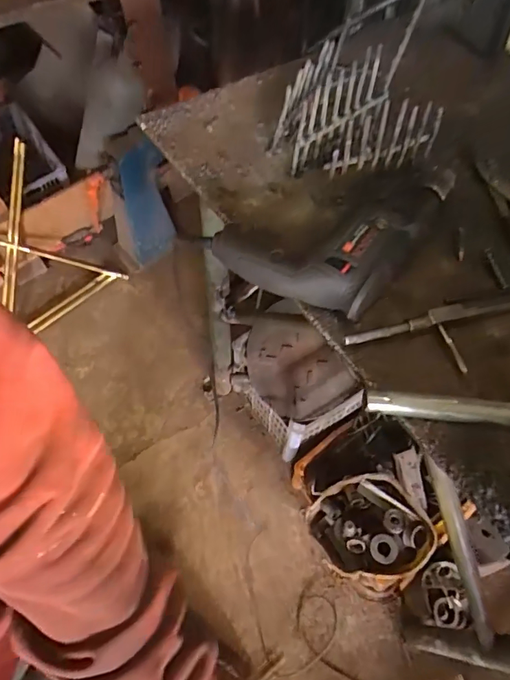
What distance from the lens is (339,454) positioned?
1.114m

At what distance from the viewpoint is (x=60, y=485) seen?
9.59 inches

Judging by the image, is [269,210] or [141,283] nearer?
[269,210]

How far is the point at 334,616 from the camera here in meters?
1.063

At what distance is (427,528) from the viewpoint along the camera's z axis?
3.160ft

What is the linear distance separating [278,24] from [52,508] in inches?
53.09

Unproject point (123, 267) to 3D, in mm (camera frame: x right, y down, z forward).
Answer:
(-455, -250, 1533)

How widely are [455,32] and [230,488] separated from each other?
1068mm

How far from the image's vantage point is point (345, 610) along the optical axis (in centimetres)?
106.9

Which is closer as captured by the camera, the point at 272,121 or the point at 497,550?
the point at 272,121

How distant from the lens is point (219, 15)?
118.9 centimetres

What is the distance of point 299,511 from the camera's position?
118.9cm

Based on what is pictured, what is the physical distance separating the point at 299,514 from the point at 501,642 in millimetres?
597

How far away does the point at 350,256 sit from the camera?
43.4 cm

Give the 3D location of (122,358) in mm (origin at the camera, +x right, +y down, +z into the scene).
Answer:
(-421, 59, 1406)

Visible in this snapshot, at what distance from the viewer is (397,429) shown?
1079mm

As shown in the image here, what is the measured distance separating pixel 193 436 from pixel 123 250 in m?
0.767

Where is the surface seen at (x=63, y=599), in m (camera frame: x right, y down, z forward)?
(-0.113, 0.152, 0.260)

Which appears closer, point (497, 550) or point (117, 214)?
point (497, 550)

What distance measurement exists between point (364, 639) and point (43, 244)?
1.422 meters

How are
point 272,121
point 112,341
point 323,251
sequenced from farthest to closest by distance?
point 112,341 → point 272,121 → point 323,251

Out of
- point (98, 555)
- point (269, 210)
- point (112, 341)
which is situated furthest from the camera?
point (112, 341)

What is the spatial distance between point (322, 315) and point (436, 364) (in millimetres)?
124
